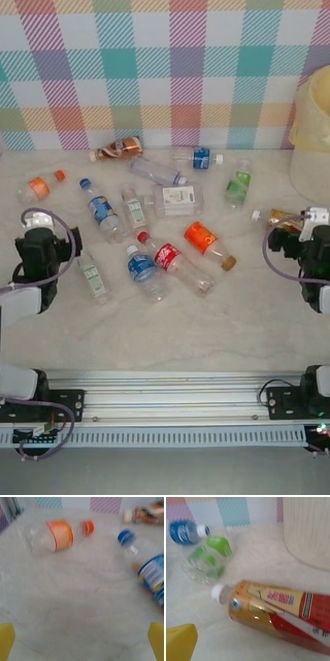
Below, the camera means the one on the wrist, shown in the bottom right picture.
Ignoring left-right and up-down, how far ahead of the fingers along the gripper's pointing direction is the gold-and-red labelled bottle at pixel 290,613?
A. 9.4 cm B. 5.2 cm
B
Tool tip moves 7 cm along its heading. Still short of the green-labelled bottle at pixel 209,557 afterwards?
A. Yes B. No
A
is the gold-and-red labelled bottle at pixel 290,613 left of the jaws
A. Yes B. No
B
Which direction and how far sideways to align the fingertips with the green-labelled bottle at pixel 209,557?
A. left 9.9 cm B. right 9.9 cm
A
